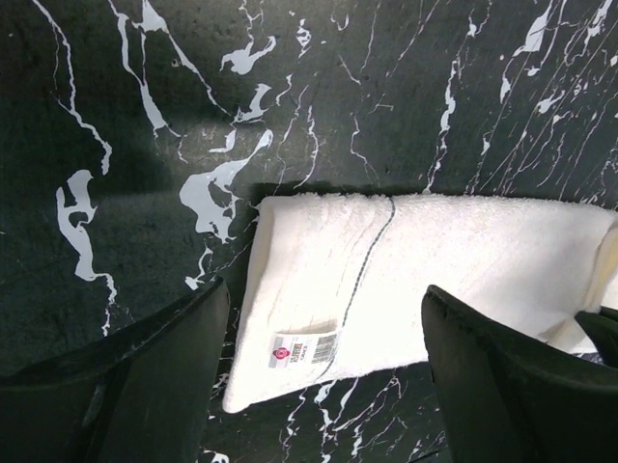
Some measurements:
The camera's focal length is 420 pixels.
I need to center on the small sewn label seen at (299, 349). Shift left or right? Left
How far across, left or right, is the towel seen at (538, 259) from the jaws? Right by 17 cm
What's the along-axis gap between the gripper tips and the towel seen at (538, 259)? Roughly 12 cm
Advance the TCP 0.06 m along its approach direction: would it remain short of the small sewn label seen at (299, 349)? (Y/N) N
